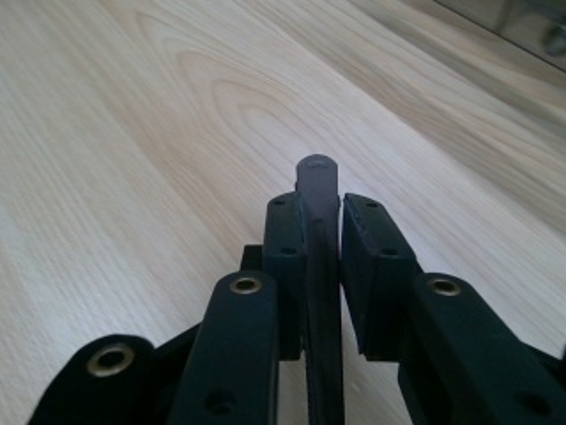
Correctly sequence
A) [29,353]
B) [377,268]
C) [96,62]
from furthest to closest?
1. [96,62]
2. [29,353]
3. [377,268]

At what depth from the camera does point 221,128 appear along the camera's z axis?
0.534 ft

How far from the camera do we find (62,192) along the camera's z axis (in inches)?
5.88

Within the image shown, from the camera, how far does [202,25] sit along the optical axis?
20.2 cm

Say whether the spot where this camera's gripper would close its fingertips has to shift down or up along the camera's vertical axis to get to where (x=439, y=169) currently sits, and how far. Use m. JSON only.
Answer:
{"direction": "up", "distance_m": 0.023}

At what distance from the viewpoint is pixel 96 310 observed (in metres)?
0.124

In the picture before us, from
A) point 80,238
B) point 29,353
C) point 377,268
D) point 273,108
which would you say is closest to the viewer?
point 377,268

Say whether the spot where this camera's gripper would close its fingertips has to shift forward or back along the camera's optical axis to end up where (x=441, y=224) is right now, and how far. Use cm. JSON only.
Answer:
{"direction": "forward", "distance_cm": 2.2}

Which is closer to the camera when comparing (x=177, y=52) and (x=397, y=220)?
(x=397, y=220)

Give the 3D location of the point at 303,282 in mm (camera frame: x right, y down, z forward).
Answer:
(4, 14, 76)

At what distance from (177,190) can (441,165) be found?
4.00 inches

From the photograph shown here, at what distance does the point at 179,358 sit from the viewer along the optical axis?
66mm

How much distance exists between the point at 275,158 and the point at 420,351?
101mm

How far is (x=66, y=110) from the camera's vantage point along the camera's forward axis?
0.570ft

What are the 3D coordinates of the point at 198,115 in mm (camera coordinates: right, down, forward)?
(-36, -42, 167)

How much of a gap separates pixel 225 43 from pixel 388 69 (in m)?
0.081

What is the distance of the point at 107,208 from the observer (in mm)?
144

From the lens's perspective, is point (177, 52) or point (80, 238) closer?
point (80, 238)

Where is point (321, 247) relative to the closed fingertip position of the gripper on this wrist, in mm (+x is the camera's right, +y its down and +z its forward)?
(-2, 2, -16)

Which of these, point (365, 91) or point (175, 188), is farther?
point (365, 91)

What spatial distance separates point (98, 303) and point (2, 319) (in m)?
0.030

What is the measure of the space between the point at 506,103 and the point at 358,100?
0.064 meters

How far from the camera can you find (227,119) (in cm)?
16.5

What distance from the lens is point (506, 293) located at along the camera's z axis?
0.120 metres

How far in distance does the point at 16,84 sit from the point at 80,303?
0.125 meters

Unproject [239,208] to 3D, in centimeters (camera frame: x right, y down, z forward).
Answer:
(-1.6, -0.2, 14.1)

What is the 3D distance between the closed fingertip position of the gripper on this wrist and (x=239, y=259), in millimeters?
33
